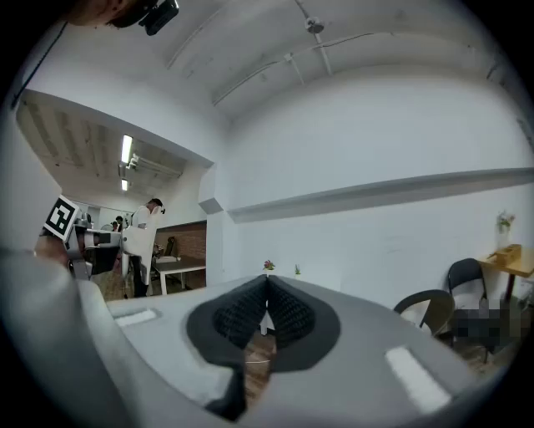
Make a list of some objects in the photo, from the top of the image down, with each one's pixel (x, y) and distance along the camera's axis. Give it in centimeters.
1. black chair: [171, 241], 268.9 cm
2. wooden table: [185, 264], 163.6 cm

